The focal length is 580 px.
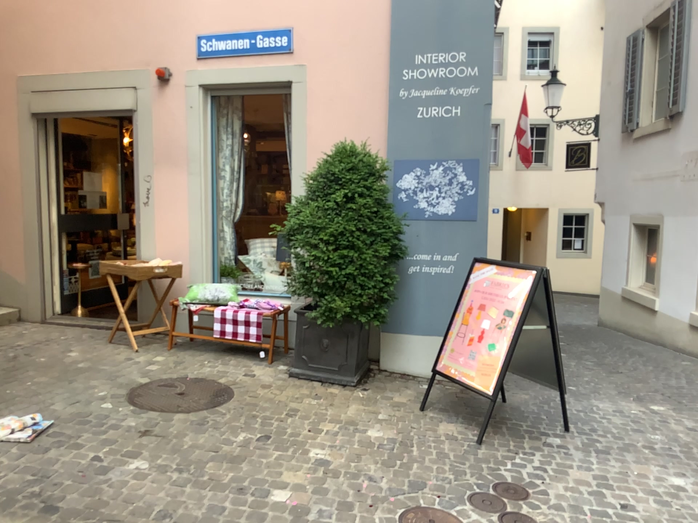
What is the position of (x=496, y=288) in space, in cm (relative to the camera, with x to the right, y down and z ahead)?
(102, 18, 387)

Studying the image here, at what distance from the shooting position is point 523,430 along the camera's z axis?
3.76 m

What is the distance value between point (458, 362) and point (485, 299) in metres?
0.46

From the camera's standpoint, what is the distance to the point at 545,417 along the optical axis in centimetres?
406

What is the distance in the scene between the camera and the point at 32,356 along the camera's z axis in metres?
4.69

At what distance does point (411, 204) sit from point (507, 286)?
1.27 metres

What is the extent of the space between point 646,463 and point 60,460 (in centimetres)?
324

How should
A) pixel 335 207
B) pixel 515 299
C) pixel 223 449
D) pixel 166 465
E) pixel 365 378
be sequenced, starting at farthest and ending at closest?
pixel 365 378 > pixel 335 207 > pixel 515 299 > pixel 223 449 > pixel 166 465

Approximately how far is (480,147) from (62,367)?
3673 mm

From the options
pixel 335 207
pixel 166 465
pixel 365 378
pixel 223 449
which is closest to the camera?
pixel 166 465

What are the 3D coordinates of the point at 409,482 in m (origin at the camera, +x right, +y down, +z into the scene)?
(0.33, 1.11, 2.91)

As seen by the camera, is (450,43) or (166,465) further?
(450,43)

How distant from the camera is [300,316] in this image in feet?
14.3

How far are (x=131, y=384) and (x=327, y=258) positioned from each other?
5.47 ft

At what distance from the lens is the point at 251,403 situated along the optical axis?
3.93m

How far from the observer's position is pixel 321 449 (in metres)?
3.25

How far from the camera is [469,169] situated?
463 cm

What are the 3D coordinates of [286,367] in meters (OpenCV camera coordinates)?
(-0.47, 0.87, 4.73)

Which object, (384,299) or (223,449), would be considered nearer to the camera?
(223,449)

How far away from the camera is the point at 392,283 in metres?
4.30

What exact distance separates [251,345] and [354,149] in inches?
73.7

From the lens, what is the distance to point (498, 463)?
3.21 m
